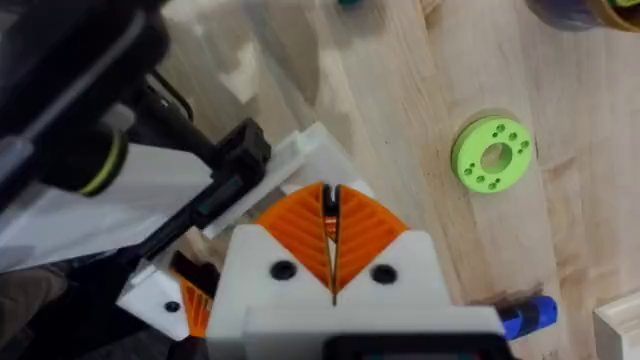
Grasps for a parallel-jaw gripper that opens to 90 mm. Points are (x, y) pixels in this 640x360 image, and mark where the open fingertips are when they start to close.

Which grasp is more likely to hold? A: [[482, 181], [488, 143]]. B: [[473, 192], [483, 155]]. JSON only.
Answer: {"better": "B", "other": "too_narrow"}

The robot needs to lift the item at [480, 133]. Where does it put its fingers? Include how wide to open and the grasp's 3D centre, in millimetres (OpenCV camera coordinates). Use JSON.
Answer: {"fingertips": [[489, 149], [517, 111]], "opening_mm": 50, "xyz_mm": [200, -49, 410]}

